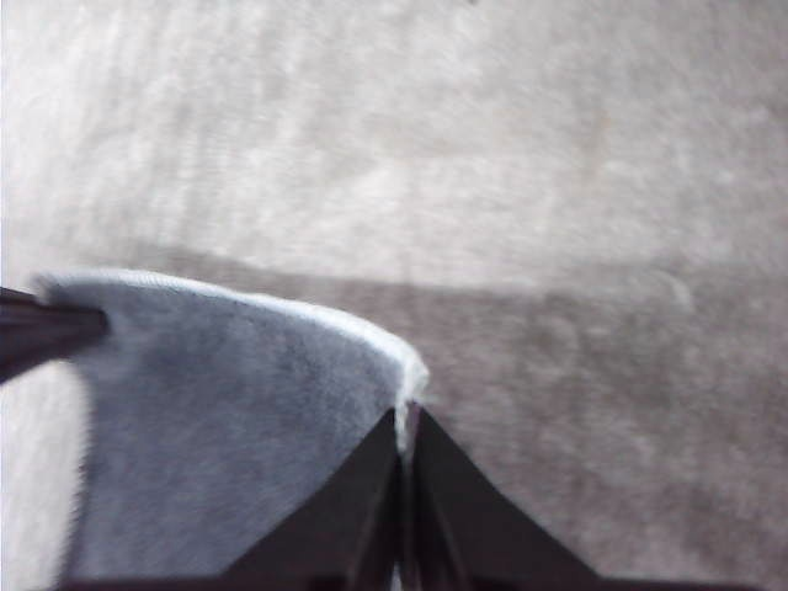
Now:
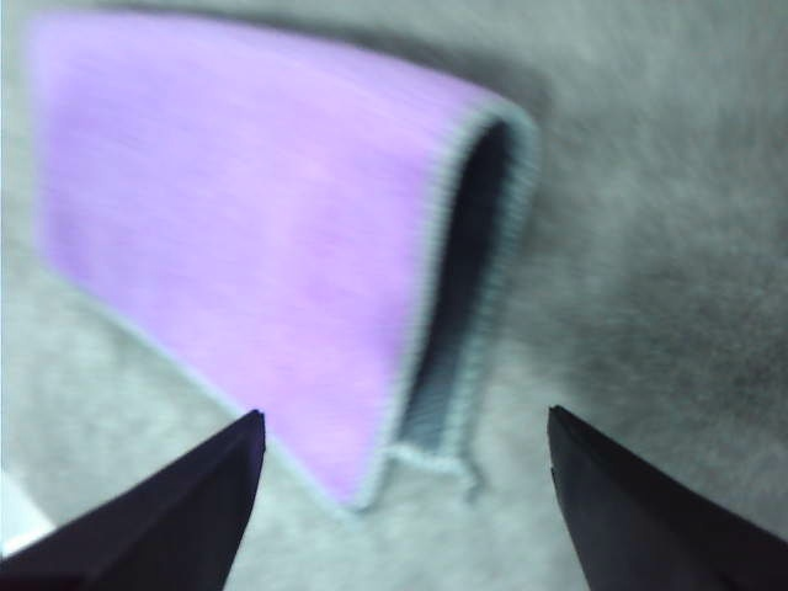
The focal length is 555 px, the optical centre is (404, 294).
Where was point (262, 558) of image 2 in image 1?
out of view
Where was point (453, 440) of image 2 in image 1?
out of view
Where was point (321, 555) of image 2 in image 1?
out of view
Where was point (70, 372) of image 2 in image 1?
out of view
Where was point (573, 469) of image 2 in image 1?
on the gripper
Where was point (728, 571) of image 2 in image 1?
on the gripper
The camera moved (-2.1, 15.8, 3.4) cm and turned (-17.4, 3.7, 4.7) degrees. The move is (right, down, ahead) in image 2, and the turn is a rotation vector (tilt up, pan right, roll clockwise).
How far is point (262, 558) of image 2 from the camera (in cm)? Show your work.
Same point in image 1: out of view, so can't triangulate
Estimated depth: about 20.9 cm
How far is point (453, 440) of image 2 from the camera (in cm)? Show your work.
Same point in image 1: out of view, so can't triangulate
Estimated depth: about 15.0 cm
